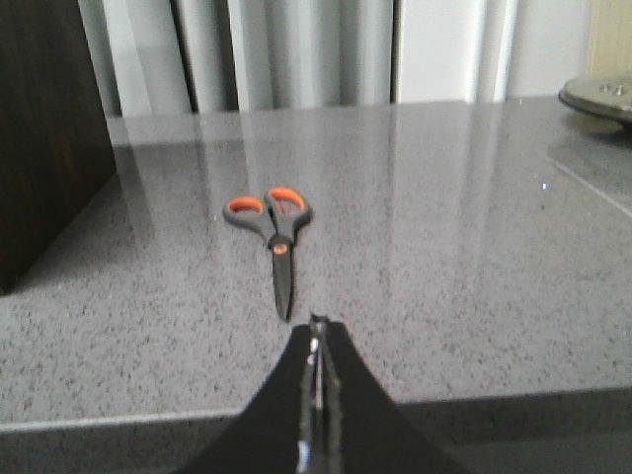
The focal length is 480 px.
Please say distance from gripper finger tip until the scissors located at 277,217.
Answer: 323 millimeters in a straight line.
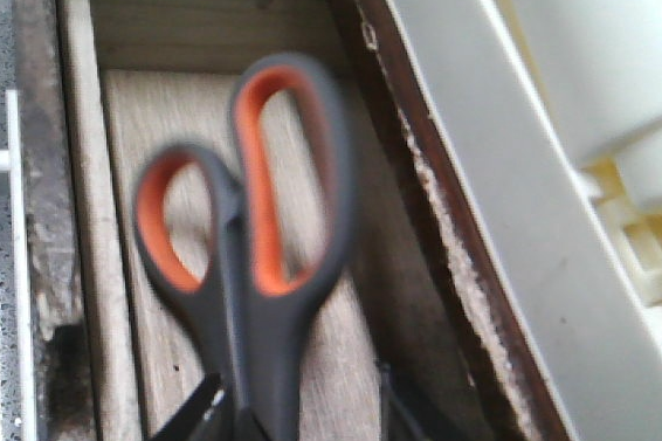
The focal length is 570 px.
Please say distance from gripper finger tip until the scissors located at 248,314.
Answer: 31 millimeters in a straight line.
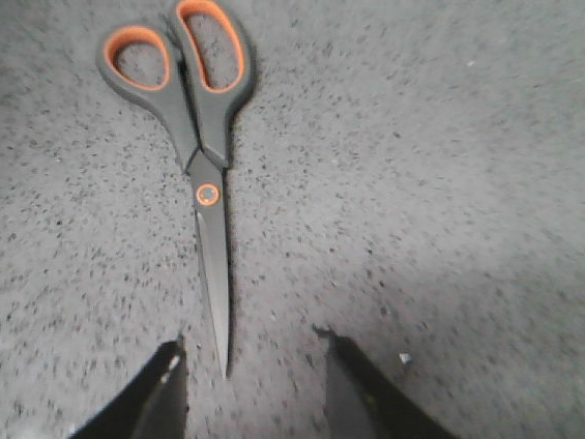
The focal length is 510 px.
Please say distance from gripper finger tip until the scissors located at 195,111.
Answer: 176 millimeters in a straight line.
